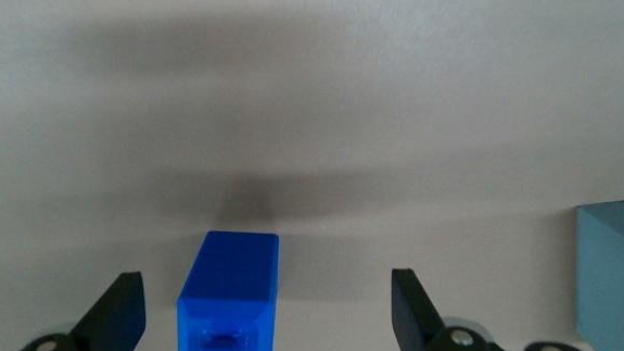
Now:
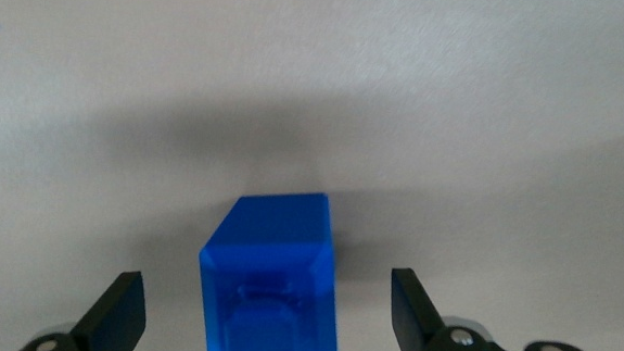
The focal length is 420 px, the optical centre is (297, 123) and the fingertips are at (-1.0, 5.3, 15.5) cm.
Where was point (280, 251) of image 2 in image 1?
[235, 307]
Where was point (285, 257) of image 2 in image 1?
[239, 311]
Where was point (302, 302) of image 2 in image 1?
[248, 342]
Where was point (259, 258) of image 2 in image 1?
[220, 310]
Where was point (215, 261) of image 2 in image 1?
[187, 309]
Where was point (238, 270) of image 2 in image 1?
[204, 317]
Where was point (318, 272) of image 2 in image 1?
[261, 323]
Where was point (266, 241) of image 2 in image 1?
[225, 297]
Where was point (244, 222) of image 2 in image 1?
[210, 269]
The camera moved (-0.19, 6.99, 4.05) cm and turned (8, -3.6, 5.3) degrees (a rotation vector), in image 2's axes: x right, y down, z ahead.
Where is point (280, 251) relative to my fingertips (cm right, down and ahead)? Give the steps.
Same point in image 1: (235, 307)
Lens distortion: small
Without the rotation = (235, 307) rotated by (-8, 3.6, -5.3) degrees = (279, 385)
Parallax in y = 385 − 251 = 134 px
Pixels from centre = 385 − 123 = 262 px
Depth = (focal length × move down − pixels from centre × move ahead) ÷ parallax = (420 × 6.99 − 262 × 4.05) ÷ 134 = (2935.8 − 1061.1) ÷ 134 = 1874.7 ÷ 134 = 14.0 cm
Right of the camera = (x − centre x) × depth ÷ focal length = (280 − 297) × 14.0 ÷ 420 = -0.6 cm
Down from the camera = (y − centre y) × depth ÷ focal length = (251 − 123) × 14.0 ÷ 420 = 4.3 cm
Offset = (right, down, depth) − fingertips = (-0.6, 4.3, 14.0) − (-1.0, 5.3, 15.5) = (0.4, -1.0, -1.5) cm
Between the fingers? maybe
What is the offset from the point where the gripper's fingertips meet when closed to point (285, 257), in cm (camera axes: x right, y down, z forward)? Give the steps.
Same point in image 1: (239, 311)
Lens distortion: small
Without the rotation = (239, 311) rotated by (-8, 3.6, -5.3) degrees = (284, 389)
Parallax in y = 389 − 257 = 132 px
Pixels from centre = 389 − 123 = 266 px
Depth = (focal length × move down − pixels from centre × move ahead) ÷ parallax = (420 × 6.99 − 266 × 4.05) ÷ 132 = (2935.8 − 1077.3) ÷ 132 = 1858.5 ÷ 132 = 14.1 cm
Right of the camera = (x − centre x) × depth ÷ focal length = (285 − 297) × 14.1 ÷ 420 = -0.4 cm
Down from the camera = (y − centre y) × depth ÷ focal length = (257 − 123) × 14.1 ÷ 420 = 4.5 cm
Offset = (right, down, depth) − fingertips = (-0.4, 4.5, 14.1) − (-1.0, 5.3, 15.5) = (0.6, -0.8, -1.4) cm
Between the fingers? yes
